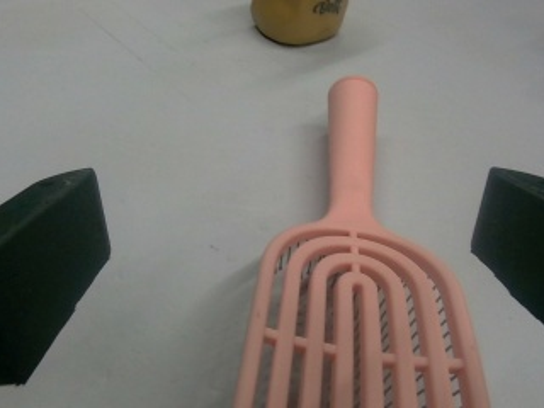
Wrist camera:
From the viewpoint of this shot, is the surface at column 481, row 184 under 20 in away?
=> yes
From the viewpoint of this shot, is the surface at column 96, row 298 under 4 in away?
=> no
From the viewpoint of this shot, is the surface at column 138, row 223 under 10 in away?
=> yes
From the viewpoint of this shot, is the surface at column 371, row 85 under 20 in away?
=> yes
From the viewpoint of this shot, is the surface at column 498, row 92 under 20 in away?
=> yes
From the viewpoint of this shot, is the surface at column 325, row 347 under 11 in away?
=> yes
